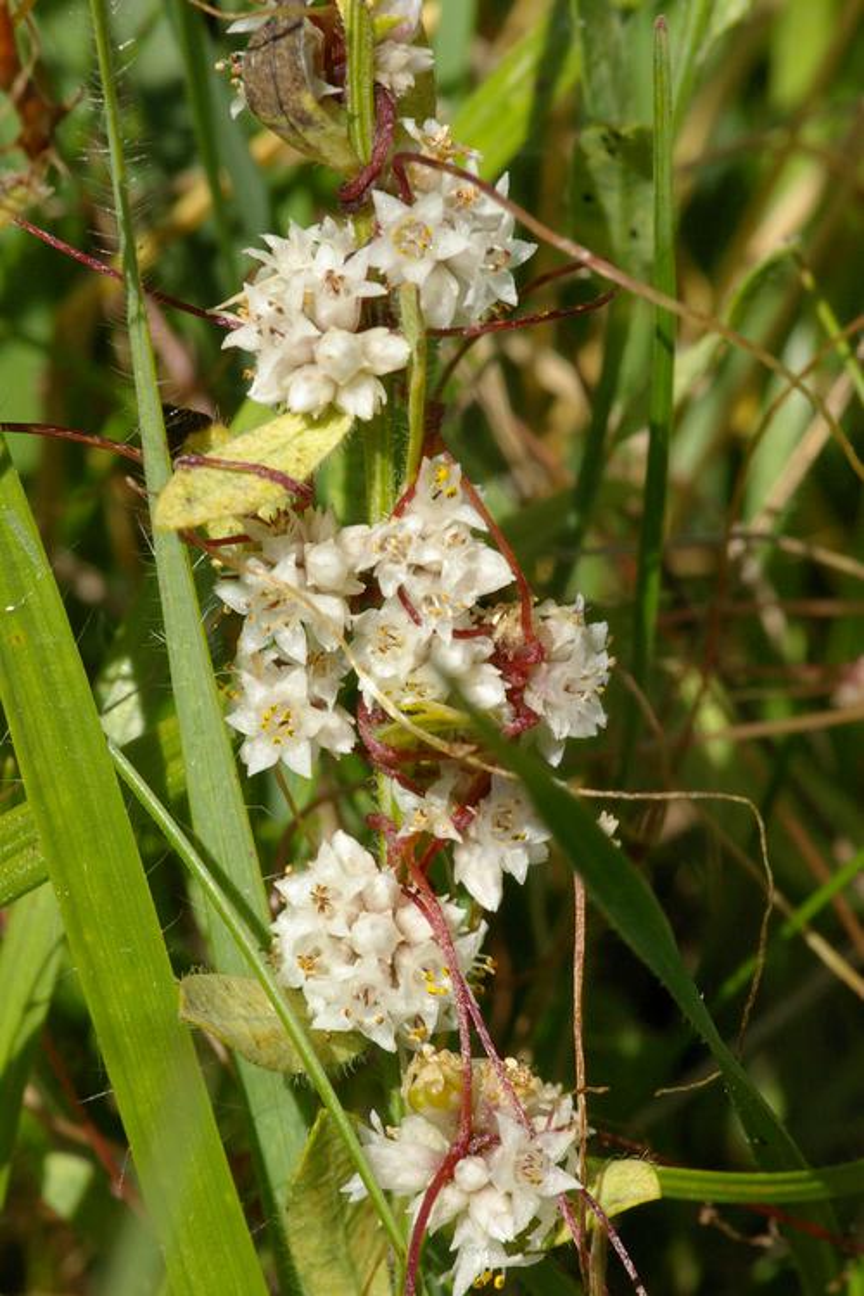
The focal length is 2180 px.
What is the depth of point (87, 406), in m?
0.24
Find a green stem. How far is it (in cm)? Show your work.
Position in the image: (413, 379)
Endpoints: (406, 488), (413, 284)
Size in pixels = √((413 − 406)² + (488 − 284)²) = 204 px
Real size ≈ 1.4 cm
Distance from the camera = focal length × real size ÷ size in pixels = 2180 × 1.4 ÷ 204 = 15.0 cm
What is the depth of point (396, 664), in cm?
14.8
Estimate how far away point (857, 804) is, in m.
0.25
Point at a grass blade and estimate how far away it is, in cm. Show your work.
Position in the image: (660, 386)
Endpoints: (624, 764), (660, 18)
Size in pixels = √((660 − 624)² + (764 − 18)²) = 747 px
Real size ≈ 6.3 cm
Distance from the camera = focal length × real size ÷ size in pixels = 2180 × 6.3 ÷ 747 = 18.4 cm
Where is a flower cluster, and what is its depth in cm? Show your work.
Position in the image: (406, 654)
Endpoints: (251, 533), (555, 761)
Size in pixels = √((555 − 251)² + (761 − 533)²) = 380 px
Real size ≈ 2.6 cm
Distance from the camera = focal length × real size ÷ size in pixels = 2180 × 2.6 ÷ 380 = 14.9 cm
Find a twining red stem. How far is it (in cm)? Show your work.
Position in the image: (120, 273)
Endpoints: (9, 218), (237, 327)
Size in pixels = √((237 − 9)² + (327 − 218)²) = 253 px
Real size ≈ 1.8 cm
Distance from the camera = focal length × real size ÷ size in pixels = 2180 × 1.8 ÷ 253 = 15.5 cm
